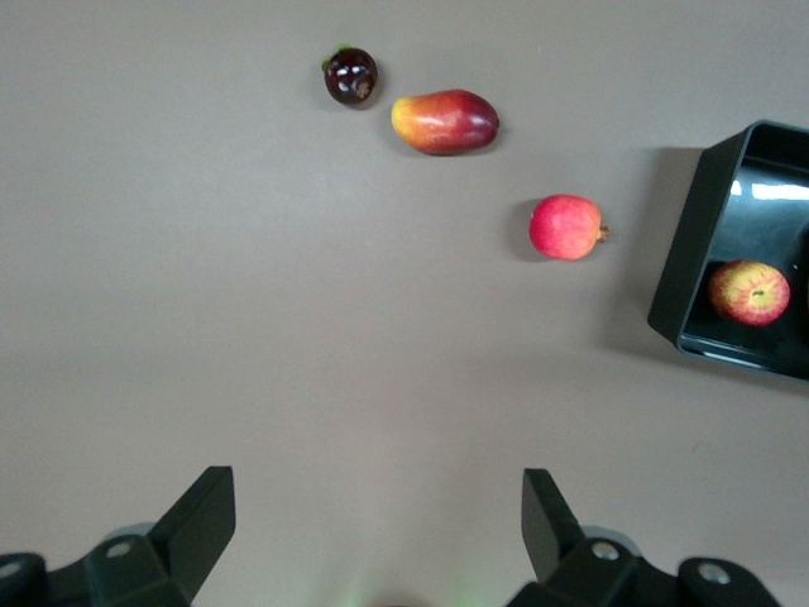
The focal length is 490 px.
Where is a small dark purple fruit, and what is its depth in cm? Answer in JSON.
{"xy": [349, 70], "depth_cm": 54.0}
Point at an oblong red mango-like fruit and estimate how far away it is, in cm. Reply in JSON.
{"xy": [445, 123], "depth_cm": 53.5}
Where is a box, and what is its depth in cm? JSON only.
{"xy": [746, 211], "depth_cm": 57.9}
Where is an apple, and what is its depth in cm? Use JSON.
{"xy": [748, 291], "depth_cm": 53.0}
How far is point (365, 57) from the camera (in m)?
0.543
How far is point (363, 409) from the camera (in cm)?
65.6
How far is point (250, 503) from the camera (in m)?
0.691
